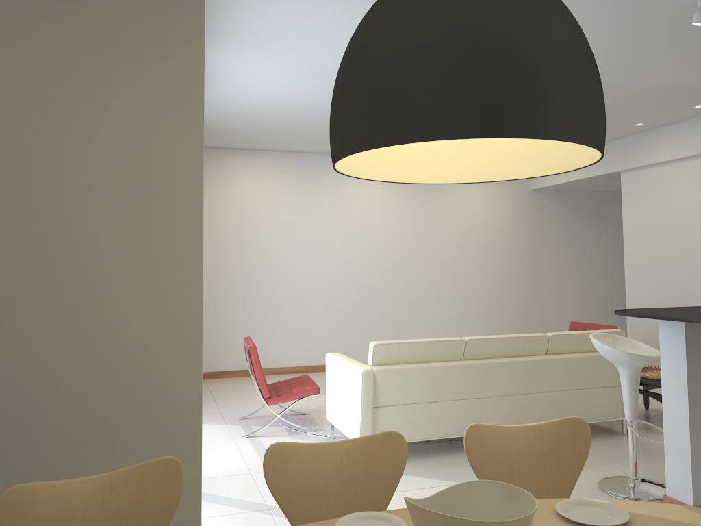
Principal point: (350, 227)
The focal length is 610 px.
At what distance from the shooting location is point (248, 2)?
390 centimetres

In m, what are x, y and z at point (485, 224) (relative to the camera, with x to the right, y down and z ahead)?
(2.18, -0.04, 9.76)

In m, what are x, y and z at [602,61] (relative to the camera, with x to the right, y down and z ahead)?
(2.12, -1.39, 5.09)

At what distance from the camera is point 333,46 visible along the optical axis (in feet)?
15.4

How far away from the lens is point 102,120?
2.57m

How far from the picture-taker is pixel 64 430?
2446 millimetres

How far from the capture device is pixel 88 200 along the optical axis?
2.53m

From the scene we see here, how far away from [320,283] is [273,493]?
6.86 metres

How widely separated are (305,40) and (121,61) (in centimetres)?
217

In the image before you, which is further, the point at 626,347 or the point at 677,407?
the point at 626,347

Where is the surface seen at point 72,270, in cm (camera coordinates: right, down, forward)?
(-115, 18, 250)

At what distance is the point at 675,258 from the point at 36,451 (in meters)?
7.23

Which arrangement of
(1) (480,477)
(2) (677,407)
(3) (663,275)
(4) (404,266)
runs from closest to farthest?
(1) (480,477)
(2) (677,407)
(3) (663,275)
(4) (404,266)

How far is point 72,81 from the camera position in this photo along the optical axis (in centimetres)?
254

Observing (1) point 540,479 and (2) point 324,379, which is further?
(2) point 324,379

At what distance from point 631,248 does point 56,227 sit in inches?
294

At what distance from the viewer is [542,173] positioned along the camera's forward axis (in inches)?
60.0

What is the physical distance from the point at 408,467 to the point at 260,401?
275 centimetres

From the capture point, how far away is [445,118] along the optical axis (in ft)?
3.52

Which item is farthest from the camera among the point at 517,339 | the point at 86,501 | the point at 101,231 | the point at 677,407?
the point at 517,339

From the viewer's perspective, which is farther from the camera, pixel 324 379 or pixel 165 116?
pixel 324 379

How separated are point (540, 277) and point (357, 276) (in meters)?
3.21

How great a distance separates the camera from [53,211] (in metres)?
2.49
